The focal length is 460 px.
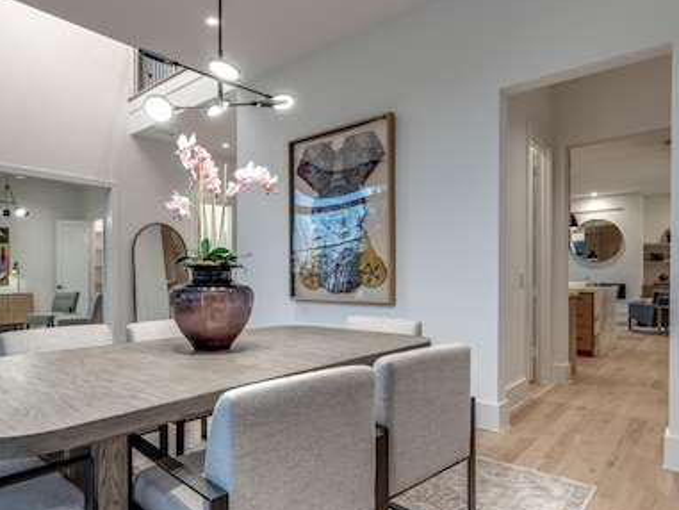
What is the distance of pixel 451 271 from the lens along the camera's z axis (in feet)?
10.4

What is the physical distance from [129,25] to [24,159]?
226 centimetres

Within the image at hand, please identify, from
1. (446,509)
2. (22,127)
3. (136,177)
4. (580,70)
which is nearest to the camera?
(446,509)

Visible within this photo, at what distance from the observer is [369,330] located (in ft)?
8.26

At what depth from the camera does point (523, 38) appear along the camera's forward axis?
118 inches

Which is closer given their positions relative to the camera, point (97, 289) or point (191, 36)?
point (191, 36)

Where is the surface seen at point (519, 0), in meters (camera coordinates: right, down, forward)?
(1.04, -1.49, 3.03)

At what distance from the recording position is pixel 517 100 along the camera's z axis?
11.9ft

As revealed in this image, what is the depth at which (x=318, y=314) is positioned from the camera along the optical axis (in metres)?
3.90

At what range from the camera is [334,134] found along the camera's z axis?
12.4 ft

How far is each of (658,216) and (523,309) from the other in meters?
8.01

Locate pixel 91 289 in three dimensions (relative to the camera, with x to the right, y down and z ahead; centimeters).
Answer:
(-431, 61, 750)

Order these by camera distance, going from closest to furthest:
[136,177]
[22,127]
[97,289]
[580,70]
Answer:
[580,70] < [22,127] < [136,177] < [97,289]

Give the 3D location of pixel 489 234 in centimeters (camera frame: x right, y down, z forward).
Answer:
(90, -11, 303)

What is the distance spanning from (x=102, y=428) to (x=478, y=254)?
102 inches

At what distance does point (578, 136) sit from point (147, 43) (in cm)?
374

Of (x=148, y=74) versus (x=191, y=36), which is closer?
(x=191, y=36)

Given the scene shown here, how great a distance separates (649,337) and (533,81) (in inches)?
246

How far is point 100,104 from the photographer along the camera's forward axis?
211 inches

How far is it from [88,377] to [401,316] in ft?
7.90

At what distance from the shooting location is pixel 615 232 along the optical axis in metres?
10.1

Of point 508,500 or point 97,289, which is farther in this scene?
point 97,289

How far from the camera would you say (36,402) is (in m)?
1.00
